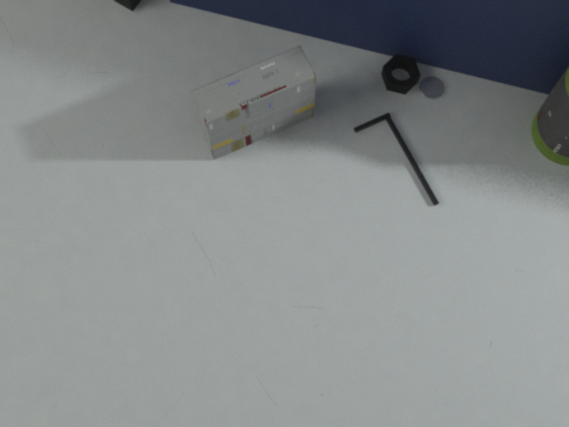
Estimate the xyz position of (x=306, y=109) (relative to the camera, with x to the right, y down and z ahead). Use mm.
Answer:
(16, -78, 622)

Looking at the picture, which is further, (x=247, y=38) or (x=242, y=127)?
(x=247, y=38)

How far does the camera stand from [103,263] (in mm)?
608

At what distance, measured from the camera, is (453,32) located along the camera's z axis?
0.60 metres

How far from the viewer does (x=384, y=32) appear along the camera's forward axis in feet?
2.06

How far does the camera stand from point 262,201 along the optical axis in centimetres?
62.2

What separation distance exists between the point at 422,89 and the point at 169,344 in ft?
0.90

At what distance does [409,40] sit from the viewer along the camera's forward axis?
62.9 cm

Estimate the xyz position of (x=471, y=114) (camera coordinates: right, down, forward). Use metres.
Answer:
(0.145, -0.077, 0.643)

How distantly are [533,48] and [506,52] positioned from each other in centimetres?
2.1

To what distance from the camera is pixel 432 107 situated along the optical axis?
0.64m

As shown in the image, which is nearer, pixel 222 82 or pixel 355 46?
pixel 222 82

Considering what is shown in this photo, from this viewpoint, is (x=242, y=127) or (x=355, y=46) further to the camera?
(x=355, y=46)

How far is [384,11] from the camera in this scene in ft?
1.97

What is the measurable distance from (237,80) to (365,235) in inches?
5.80

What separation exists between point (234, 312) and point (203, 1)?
0.25 m

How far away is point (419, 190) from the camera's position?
0.62 metres
